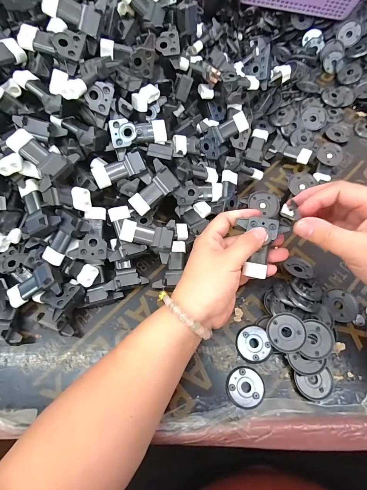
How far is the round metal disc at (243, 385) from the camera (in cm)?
30.3
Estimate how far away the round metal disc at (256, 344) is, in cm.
31.9
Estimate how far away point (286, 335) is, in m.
0.308
